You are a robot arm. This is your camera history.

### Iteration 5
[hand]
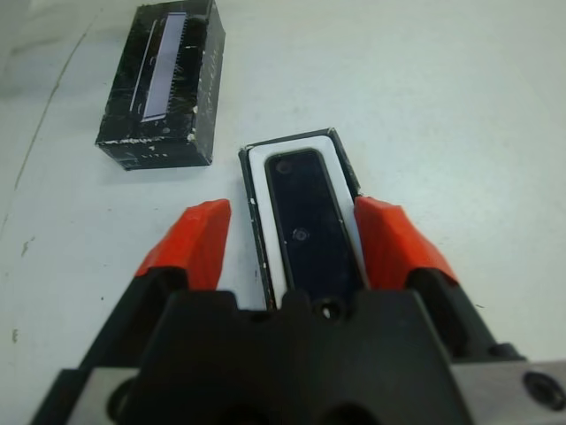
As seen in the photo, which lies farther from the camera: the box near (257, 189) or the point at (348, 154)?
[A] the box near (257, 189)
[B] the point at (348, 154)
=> B
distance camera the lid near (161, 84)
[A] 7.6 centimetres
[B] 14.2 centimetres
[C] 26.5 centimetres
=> B
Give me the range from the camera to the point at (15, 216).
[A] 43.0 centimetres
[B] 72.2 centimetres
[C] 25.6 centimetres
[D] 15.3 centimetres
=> D

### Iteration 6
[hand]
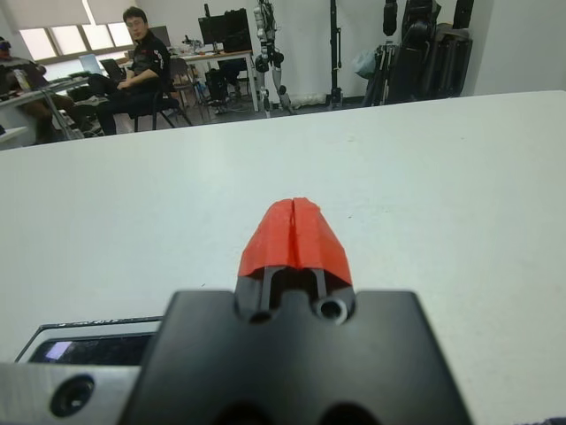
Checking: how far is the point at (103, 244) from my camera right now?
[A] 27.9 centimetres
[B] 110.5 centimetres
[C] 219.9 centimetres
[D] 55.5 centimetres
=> A
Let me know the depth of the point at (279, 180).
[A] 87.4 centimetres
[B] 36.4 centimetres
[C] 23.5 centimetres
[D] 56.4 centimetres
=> B
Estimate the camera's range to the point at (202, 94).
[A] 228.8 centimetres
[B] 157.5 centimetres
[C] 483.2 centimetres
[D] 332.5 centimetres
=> D
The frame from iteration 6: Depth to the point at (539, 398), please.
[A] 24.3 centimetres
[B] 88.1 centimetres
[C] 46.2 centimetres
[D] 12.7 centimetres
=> D
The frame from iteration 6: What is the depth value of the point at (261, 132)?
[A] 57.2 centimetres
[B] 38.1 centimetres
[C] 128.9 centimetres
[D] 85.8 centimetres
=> A
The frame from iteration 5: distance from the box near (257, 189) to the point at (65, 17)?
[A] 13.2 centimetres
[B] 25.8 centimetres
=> B
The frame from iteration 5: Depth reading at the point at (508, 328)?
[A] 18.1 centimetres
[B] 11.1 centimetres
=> B
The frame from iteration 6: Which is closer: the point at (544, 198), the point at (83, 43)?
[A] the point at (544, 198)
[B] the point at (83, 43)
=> A
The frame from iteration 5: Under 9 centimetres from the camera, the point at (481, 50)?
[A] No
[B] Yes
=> A
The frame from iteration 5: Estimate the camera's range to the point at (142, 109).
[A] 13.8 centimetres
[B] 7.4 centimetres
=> A
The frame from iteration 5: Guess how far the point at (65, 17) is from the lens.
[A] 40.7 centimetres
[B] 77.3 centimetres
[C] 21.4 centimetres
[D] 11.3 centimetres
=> C
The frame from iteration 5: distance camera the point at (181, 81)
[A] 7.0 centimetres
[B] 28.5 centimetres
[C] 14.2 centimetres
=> C
